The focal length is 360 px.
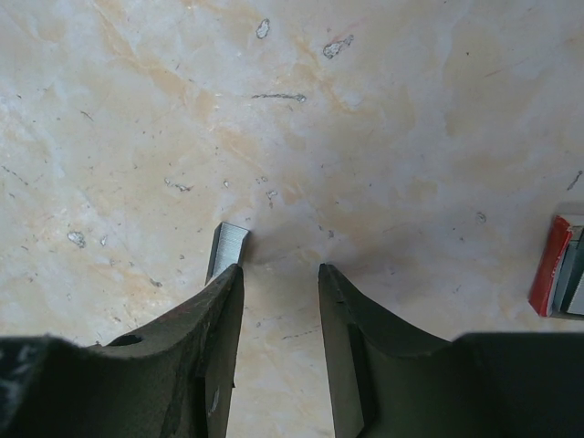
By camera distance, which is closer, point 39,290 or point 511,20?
point 511,20

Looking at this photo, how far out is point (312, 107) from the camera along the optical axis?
0.125 m

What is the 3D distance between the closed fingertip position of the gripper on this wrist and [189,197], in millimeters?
50

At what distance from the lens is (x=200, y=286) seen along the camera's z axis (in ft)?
0.550

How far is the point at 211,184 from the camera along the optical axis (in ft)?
0.476

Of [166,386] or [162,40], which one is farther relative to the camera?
[162,40]

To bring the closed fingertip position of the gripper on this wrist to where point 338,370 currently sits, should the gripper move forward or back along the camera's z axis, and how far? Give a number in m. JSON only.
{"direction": "back", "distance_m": 0.052}

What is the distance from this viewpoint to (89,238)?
0.555ft

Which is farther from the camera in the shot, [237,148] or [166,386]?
[237,148]

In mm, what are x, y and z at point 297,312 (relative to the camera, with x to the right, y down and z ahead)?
(2, 41, 163)

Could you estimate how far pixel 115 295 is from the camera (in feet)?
0.594

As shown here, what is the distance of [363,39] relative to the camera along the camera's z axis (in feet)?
0.373

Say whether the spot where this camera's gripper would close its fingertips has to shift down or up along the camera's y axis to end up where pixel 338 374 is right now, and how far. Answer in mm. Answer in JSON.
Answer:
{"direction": "down", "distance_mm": 21}

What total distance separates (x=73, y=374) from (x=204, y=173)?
0.378 ft

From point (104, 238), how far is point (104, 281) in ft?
0.084

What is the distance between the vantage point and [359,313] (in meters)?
0.092

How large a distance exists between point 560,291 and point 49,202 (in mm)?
215

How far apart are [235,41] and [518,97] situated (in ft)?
0.308

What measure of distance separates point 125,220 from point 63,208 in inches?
1.26

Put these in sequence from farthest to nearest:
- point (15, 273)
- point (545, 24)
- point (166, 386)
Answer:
point (15, 273), point (545, 24), point (166, 386)

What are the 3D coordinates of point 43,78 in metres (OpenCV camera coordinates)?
(-0.099, -0.057, 0.141)

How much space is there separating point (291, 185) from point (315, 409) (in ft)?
0.403

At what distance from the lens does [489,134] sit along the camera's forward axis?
118 mm

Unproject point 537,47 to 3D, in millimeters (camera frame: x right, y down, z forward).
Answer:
(73, -52, 106)

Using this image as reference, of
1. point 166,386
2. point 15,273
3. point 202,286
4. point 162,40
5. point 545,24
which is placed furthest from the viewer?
point 15,273

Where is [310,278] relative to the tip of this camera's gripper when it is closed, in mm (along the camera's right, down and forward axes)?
(12, 4, 5)

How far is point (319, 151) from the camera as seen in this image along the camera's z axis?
0.131 metres
